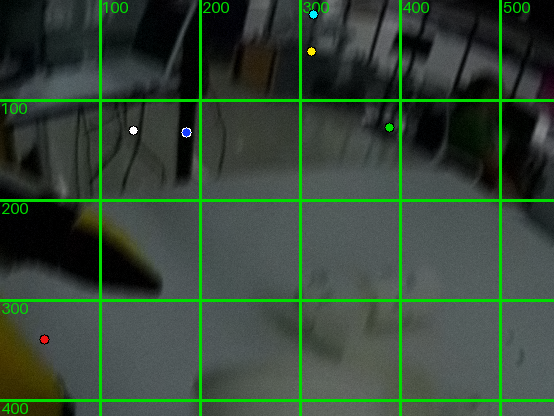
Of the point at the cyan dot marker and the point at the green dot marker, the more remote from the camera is the point at the cyan dot marker.
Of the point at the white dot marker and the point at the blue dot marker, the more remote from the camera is the point at the white dot marker.
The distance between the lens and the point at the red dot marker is 28 centimetres.
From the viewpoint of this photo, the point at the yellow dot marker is 434 centimetres away.
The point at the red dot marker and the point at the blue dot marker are 52 centimetres apart.
